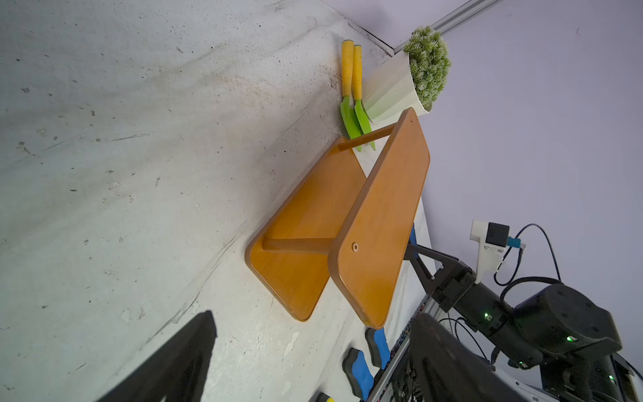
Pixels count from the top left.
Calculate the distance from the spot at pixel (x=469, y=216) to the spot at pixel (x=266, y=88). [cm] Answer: approx. 66.5 centimeters
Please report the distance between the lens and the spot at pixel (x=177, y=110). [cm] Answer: approx. 24.3 centimeters
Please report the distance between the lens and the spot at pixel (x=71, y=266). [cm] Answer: approx. 17.5 centimeters
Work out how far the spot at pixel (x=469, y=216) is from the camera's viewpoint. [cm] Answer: approx. 67.6 centimeters
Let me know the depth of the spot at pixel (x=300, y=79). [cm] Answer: approx. 39.1 centimeters
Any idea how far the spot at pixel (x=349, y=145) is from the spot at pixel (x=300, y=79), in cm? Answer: approx. 13.7 centimeters
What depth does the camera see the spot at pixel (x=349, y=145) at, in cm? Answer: approx. 41.7 centimeters
